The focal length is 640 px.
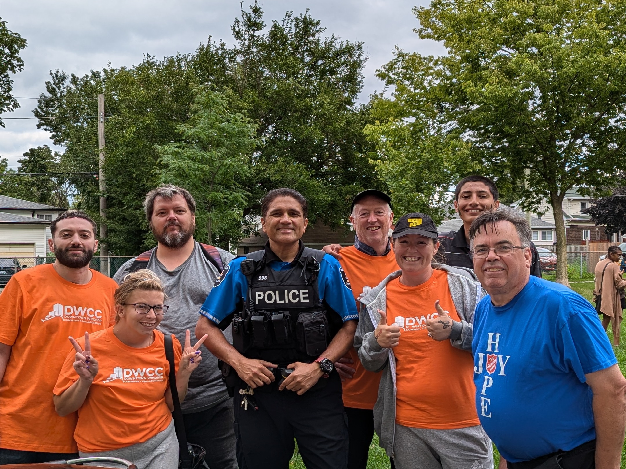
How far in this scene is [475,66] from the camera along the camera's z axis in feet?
76.2

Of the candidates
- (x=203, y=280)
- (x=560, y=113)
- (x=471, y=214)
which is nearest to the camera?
(x=203, y=280)

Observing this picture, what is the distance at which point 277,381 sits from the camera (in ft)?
10.9

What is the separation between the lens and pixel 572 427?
2.39 m

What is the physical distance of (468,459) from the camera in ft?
10.4

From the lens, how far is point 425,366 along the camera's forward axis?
3.24 meters

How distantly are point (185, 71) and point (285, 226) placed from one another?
1303 inches

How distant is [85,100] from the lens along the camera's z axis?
176 feet

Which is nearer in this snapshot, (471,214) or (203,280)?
(203,280)

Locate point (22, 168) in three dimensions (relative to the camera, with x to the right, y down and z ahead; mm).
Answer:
(-26632, -6041, 59026)

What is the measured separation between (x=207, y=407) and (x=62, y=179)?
54.4m

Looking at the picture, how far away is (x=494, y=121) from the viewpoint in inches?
875

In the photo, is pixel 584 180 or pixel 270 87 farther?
pixel 270 87

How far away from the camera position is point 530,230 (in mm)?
2558

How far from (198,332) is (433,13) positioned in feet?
78.1

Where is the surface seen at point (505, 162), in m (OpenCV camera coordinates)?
(6.90, -2.59, 23.17)

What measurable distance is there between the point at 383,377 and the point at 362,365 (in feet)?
0.62

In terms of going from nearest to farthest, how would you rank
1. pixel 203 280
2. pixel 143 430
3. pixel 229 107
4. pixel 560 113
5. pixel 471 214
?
pixel 143 430
pixel 203 280
pixel 471 214
pixel 560 113
pixel 229 107

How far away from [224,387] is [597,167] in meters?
22.5

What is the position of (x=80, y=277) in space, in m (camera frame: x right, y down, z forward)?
(-1.25, 0.23, 3.44)

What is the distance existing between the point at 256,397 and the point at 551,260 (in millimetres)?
42016

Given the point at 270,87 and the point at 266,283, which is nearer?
the point at 266,283

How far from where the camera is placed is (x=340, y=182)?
37.0 meters
